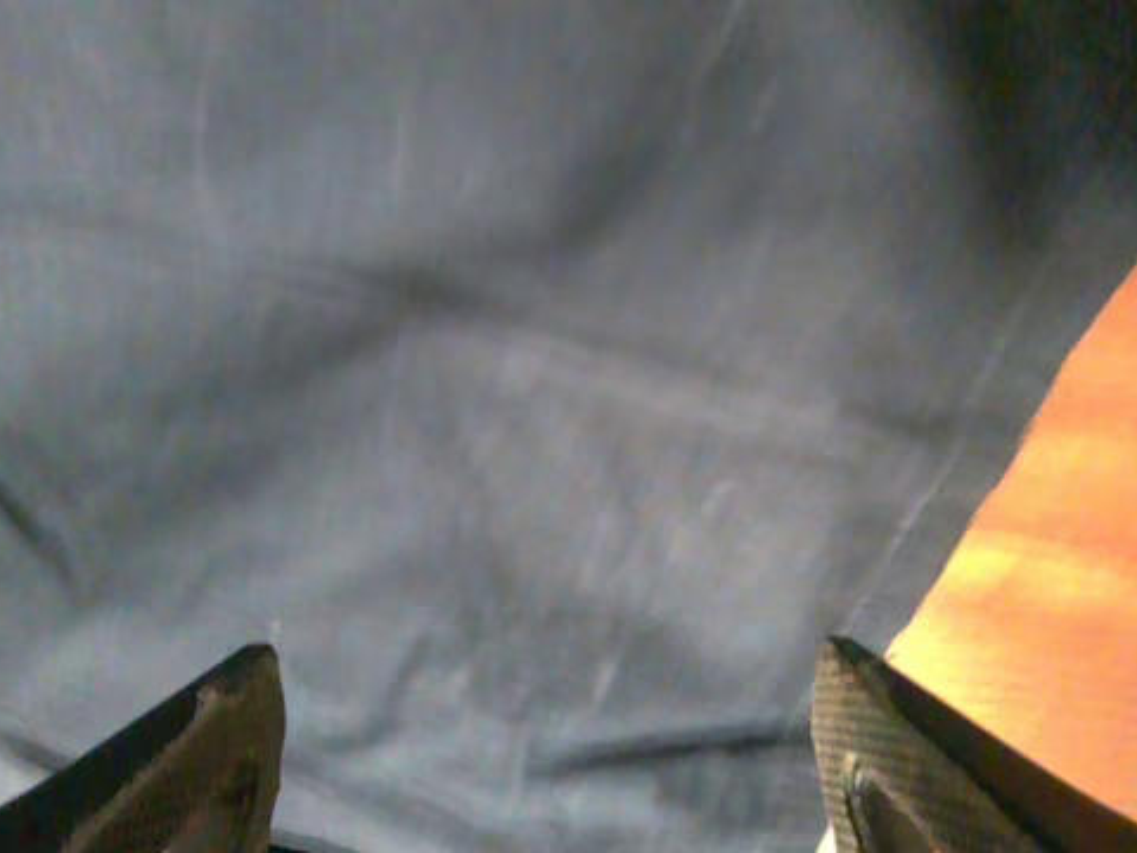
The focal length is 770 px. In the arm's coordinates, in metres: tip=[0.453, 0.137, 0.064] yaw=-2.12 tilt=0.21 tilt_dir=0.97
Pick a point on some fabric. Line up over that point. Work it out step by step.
Fabric: pixel (451, 342)
Spot straight below the gripper: (618, 448)
Error right in the image ≈ -0.036 m
Error up in the image ≈ 0.022 m
Image right, in the arm's axes = (cos(yaw), sin(yaw)) = (cos(-2.12), sin(-2.12)) = (-0.522, -0.853)
Image up, in the arm's axes = (-sin(yaw), cos(yaw)) = (0.853, -0.522)
Move = error right * image right + error up * image up = -0.036 * (-0.522, -0.853) + 0.022 * (0.853, -0.522) = (0.038, 0.019) m
Target = tip + move = (0.453, 0.137) + (0.038, 0.019) = (0.491, 0.156) m
Distance to move = sqrt(0.038^2 + 0.019^2) = 0.042 m
Lined up already (within 0.02 m)? 0.042 >= 0.02, so no
